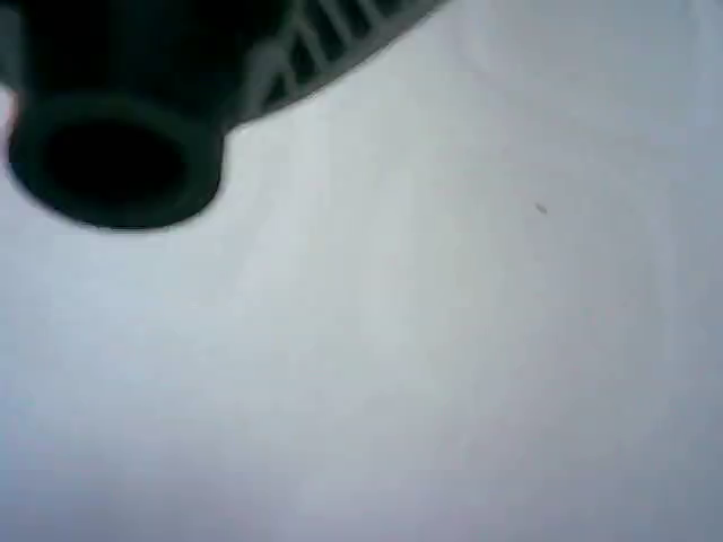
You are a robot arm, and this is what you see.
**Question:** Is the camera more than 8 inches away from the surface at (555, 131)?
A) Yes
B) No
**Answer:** B

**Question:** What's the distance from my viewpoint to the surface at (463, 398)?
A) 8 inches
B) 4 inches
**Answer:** A

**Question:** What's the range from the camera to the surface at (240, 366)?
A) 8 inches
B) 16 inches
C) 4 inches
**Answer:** A

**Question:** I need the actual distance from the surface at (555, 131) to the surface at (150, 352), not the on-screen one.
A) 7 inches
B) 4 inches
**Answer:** A

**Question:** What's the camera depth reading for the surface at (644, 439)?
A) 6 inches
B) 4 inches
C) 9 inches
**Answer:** C

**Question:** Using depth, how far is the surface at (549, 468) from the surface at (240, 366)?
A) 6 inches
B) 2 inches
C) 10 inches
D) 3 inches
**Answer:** A

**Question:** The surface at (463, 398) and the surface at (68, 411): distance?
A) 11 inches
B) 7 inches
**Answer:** B

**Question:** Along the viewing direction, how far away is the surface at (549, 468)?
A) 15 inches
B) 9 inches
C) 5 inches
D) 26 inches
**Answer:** B

